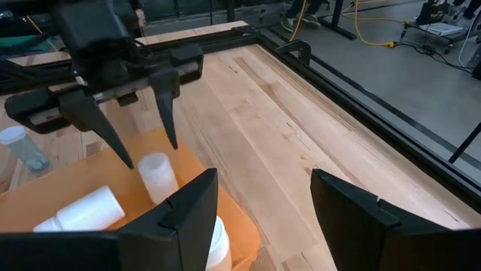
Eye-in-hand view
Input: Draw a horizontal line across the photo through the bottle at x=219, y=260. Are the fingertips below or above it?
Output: Above
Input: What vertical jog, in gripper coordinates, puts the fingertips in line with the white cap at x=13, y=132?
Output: Down 4.4 cm
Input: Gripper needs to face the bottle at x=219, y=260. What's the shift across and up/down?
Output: Left 3.0 cm, down 9.5 cm
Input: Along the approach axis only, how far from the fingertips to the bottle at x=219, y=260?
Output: 4.3 cm
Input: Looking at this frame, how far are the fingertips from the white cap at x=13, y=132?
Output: 34.8 cm
